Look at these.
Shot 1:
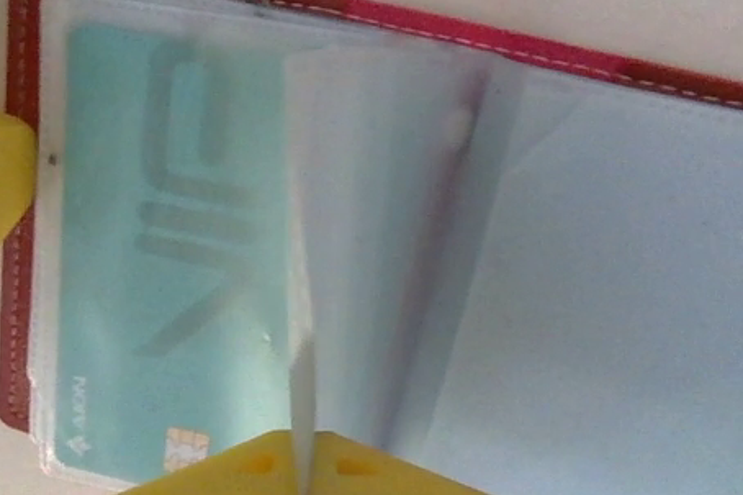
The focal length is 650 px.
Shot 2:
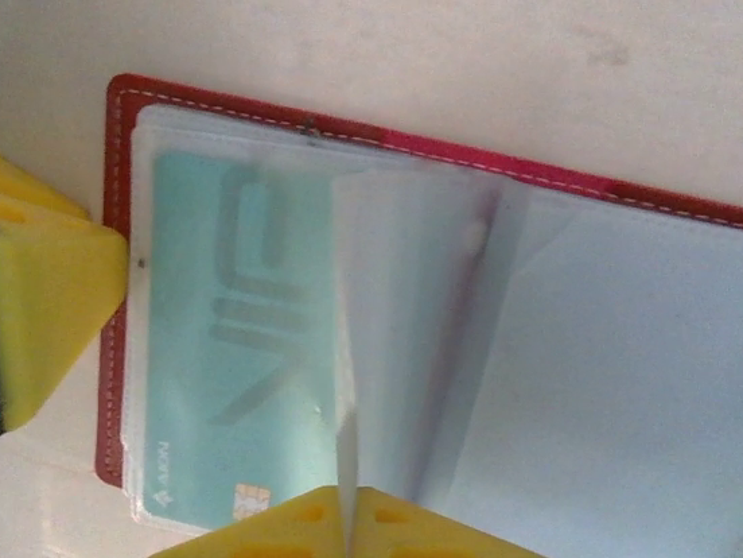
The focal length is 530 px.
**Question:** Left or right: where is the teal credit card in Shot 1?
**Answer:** left

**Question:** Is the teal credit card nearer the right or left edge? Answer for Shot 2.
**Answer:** left

